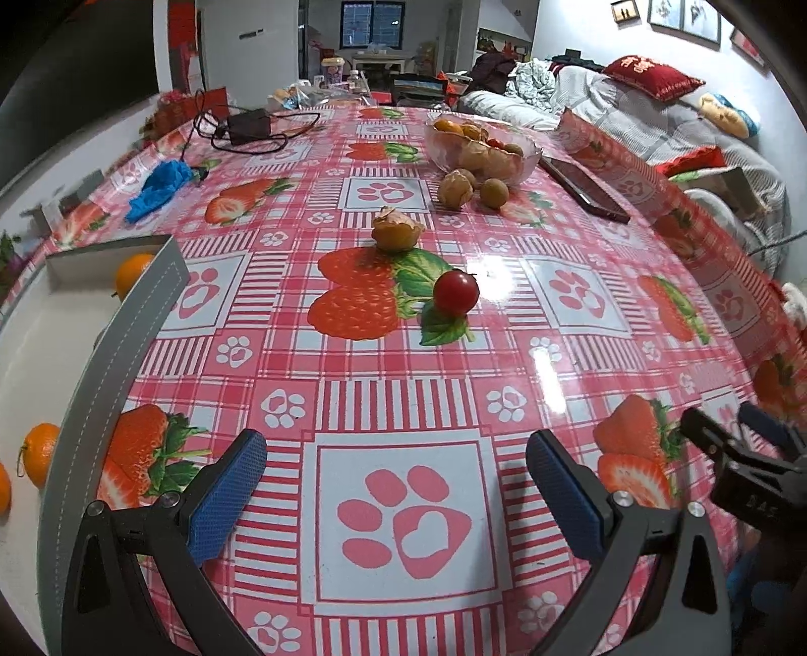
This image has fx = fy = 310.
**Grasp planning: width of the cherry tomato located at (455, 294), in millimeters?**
22

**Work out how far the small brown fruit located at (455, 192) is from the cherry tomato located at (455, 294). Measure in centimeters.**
11.5

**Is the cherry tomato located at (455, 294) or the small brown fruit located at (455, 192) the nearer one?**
cherry tomato

